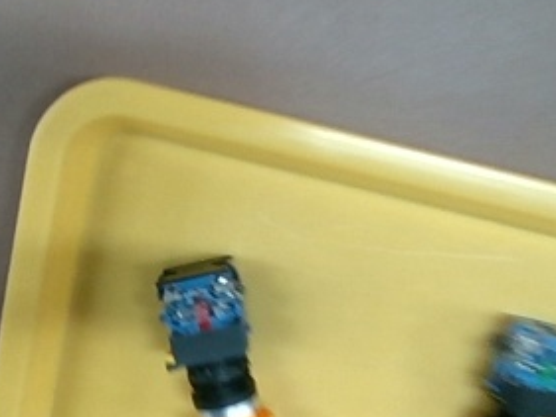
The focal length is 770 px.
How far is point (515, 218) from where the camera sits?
34.3cm

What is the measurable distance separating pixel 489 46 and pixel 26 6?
0.193 meters

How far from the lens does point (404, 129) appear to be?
13.31 inches

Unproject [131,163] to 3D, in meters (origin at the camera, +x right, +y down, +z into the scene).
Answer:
(-0.065, -0.020, 0.336)

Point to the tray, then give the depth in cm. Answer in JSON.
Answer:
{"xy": [62, 212], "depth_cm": 32.2}

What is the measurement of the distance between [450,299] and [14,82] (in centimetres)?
21.6

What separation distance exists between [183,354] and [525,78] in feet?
0.599

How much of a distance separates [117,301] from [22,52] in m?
0.118

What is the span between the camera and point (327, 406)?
36.2 cm

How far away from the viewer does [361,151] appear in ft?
1.048

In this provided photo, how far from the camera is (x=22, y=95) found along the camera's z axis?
330 millimetres

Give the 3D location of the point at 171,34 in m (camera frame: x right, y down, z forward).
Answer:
(-0.045, -0.072, 0.327)

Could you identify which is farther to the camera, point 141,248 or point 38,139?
point 141,248

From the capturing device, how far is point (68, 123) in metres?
0.308

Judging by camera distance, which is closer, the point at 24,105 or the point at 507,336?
the point at 24,105

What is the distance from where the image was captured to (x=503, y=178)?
325mm

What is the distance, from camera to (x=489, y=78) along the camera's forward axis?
0.335 metres
